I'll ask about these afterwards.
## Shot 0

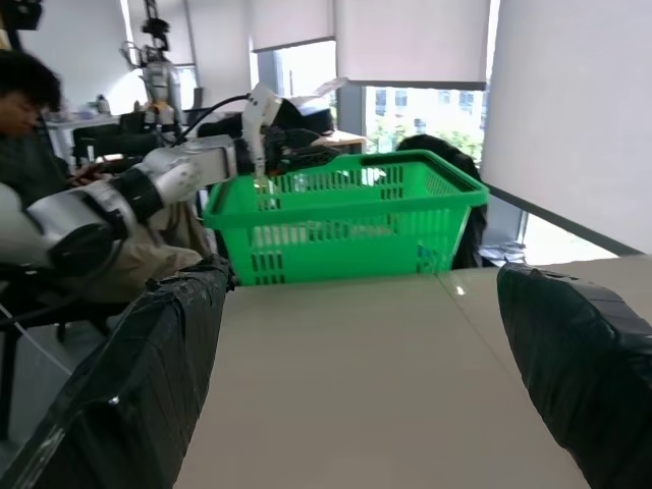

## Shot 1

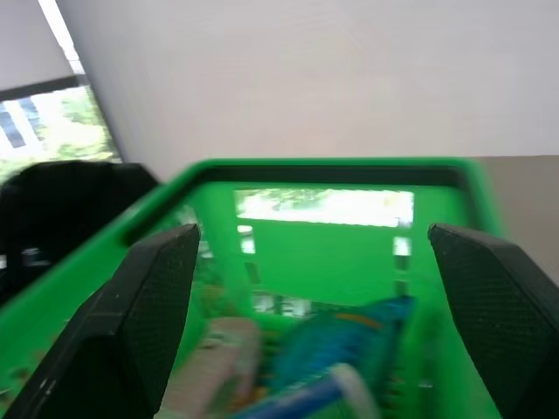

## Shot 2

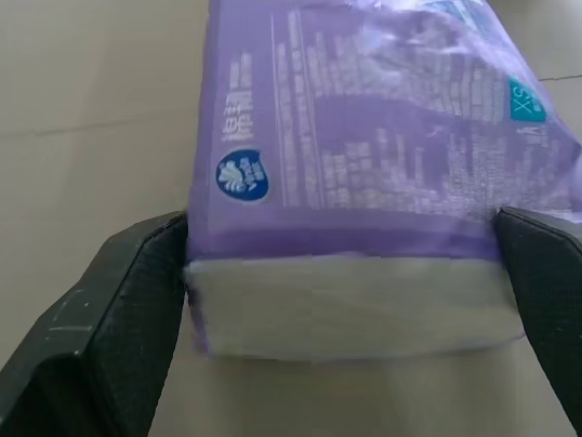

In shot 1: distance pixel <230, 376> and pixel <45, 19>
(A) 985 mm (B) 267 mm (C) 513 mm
A
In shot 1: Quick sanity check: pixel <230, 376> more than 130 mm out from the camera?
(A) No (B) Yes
B
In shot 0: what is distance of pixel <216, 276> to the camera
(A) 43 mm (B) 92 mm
B
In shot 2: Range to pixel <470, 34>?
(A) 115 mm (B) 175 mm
A
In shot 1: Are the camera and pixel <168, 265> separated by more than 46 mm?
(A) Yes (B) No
A
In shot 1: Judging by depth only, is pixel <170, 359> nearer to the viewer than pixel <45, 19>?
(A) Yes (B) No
A
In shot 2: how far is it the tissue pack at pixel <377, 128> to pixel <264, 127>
25 mm.
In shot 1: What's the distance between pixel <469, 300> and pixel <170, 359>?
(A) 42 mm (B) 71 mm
B
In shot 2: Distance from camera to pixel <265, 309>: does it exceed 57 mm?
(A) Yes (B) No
A
